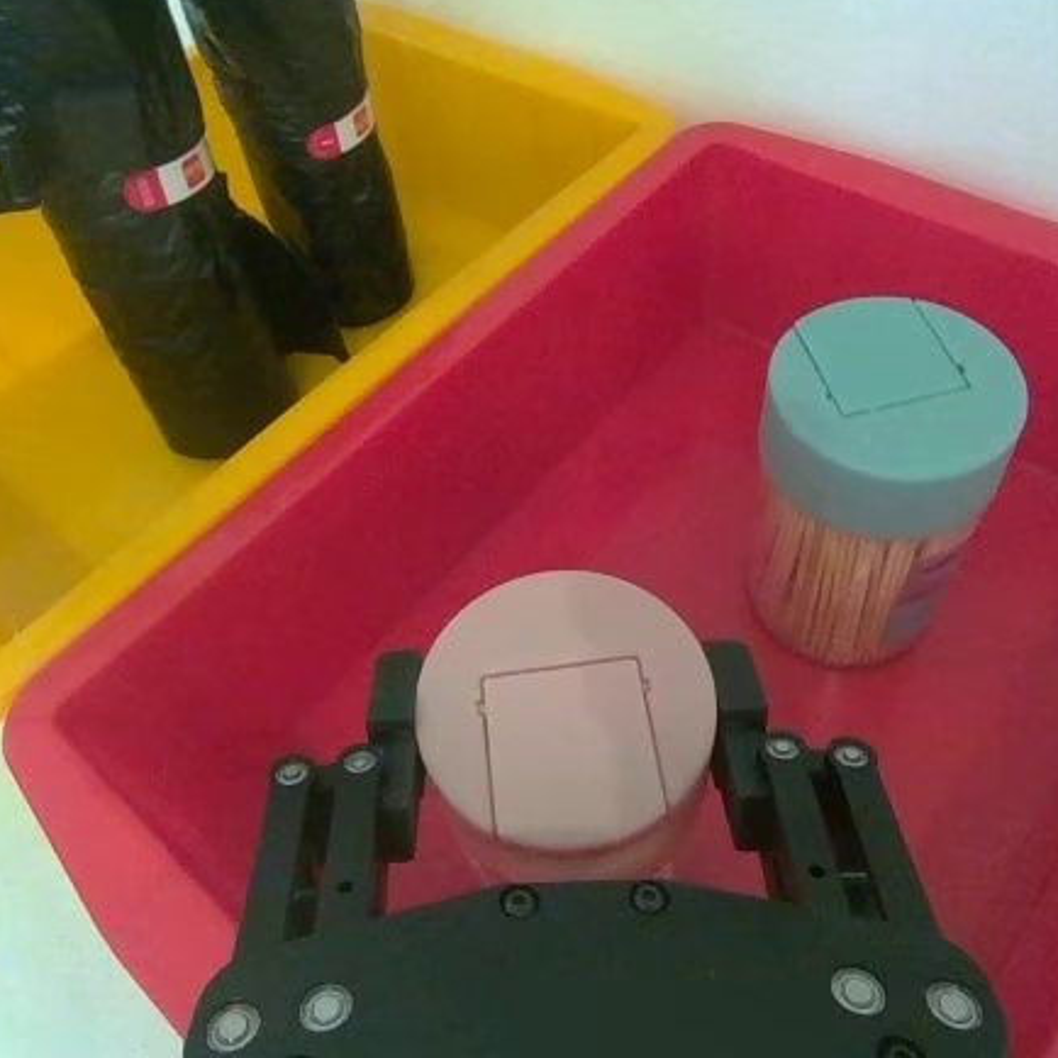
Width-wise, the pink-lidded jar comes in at 47 millimetres.
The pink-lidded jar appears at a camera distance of 148 millimetres.
